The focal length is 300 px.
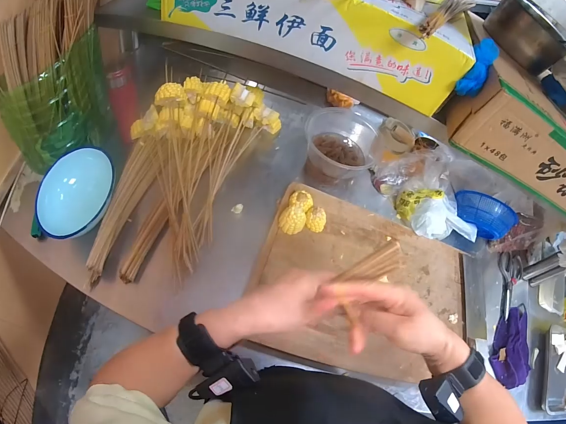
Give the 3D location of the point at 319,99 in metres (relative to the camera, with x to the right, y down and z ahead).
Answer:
(0.092, -0.330, 0.842)

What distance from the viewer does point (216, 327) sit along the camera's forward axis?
27.9cm

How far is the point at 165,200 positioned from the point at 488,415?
2.004ft

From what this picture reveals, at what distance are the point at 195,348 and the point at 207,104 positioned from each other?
1.561ft

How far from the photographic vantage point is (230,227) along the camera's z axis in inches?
23.65

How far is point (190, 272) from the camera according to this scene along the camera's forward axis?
20.27 inches

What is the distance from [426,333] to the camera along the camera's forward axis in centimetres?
25.7

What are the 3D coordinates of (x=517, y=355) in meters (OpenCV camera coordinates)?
(0.569, 0.362, 0.520)

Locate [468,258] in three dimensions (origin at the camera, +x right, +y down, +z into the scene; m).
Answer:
(0.458, 0.114, 0.641)

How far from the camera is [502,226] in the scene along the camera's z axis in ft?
1.93

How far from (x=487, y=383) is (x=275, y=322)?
25.3cm

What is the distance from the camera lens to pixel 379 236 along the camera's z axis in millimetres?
609

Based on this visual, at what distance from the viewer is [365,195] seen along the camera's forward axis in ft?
2.28

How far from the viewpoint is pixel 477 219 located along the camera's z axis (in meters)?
0.61

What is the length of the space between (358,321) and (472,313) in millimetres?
448

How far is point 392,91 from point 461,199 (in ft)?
1.36

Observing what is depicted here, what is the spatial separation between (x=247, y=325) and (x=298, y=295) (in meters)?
0.06

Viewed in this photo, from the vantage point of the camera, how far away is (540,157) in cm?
33.2
